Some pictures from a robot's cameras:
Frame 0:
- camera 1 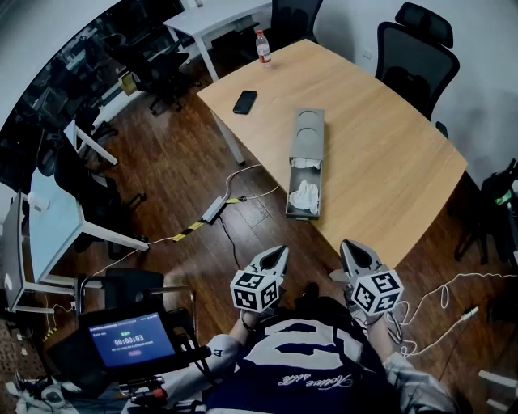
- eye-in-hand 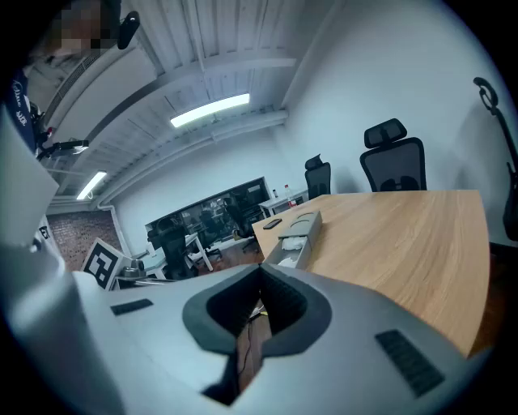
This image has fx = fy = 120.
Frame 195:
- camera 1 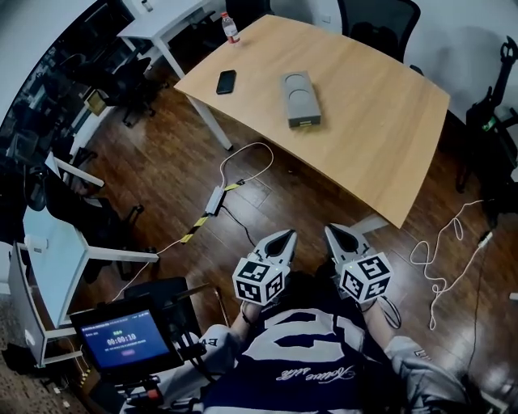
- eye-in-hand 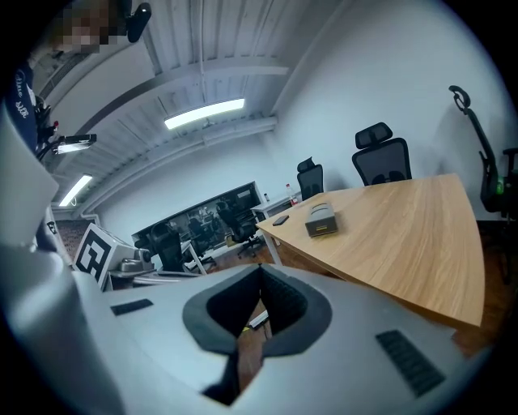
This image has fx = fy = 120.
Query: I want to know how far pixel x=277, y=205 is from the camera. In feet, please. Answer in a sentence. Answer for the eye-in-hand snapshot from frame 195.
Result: In camera coordinates, pixel x=277, y=205 has a depth of 7.2 ft.
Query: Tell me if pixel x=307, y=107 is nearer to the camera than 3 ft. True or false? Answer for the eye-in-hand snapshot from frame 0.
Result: False.
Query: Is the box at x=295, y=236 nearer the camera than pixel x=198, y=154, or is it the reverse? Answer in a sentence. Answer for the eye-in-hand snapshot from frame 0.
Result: The box at x=295, y=236 and pixel x=198, y=154 differ in depth, and the closer of them is the box at x=295, y=236.
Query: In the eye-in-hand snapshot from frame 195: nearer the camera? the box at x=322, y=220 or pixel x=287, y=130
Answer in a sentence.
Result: Of pixel x=287, y=130 and the box at x=322, y=220, the one nearer the lens is the box at x=322, y=220.
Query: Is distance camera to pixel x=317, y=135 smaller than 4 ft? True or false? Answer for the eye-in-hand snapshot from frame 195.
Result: False.
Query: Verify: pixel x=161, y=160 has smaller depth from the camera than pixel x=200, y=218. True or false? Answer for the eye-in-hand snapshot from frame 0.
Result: True.
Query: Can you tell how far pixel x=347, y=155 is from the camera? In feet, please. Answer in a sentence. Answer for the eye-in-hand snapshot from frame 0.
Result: In camera coordinates, pixel x=347, y=155 has a depth of 4.8 ft.
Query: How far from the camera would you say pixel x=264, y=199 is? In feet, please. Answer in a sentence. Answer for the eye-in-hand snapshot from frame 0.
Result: Pixel x=264, y=199 has a depth from the camera of 10.3 ft.
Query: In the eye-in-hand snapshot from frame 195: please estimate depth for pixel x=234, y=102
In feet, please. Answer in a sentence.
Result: Seen from the camera, pixel x=234, y=102 lies at a depth of 4.9 ft.
